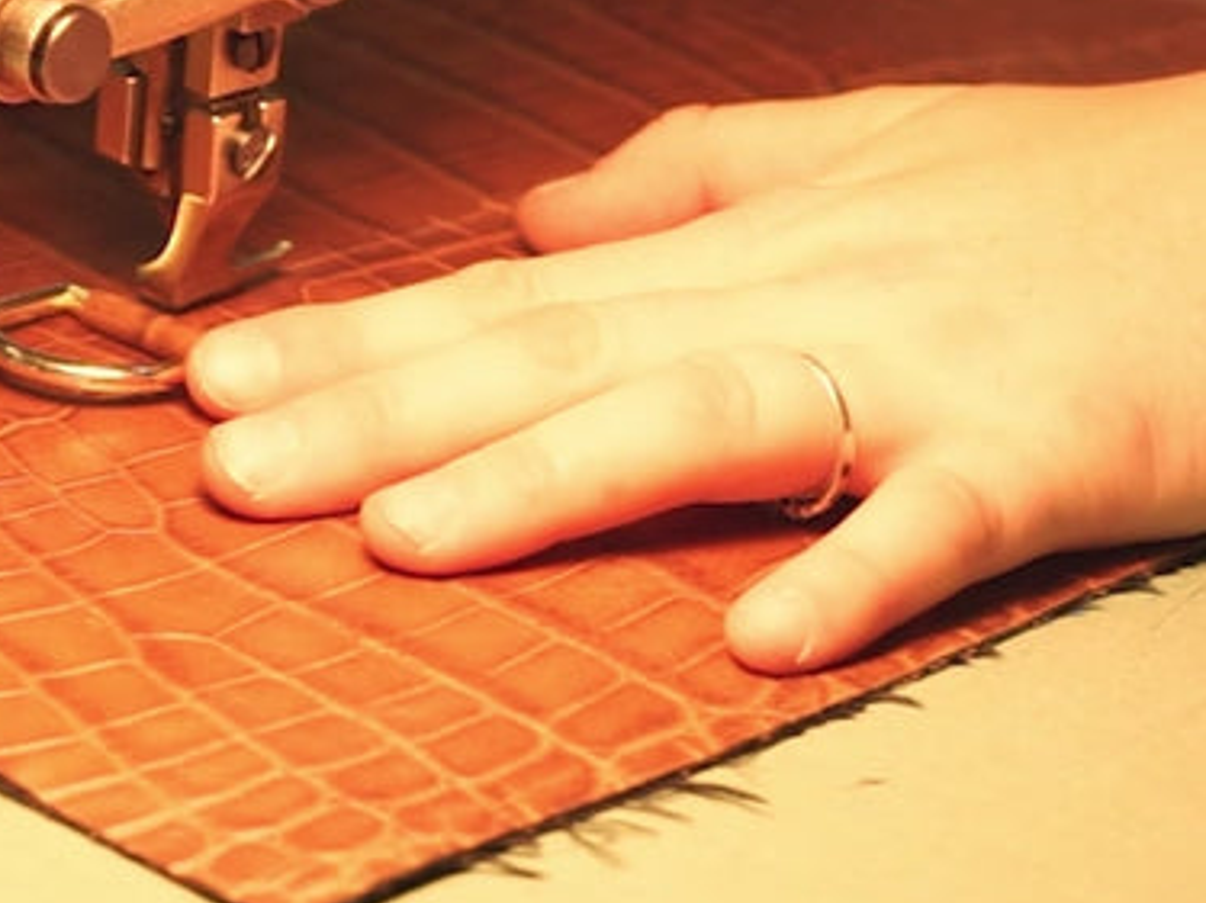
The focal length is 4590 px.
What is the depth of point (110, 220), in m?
0.625
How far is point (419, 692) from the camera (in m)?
0.517
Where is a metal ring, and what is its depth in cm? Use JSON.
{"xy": [62, 364], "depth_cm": 57.4}
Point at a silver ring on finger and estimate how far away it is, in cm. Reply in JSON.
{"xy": [840, 454], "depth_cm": 55.4}
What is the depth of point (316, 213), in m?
0.634
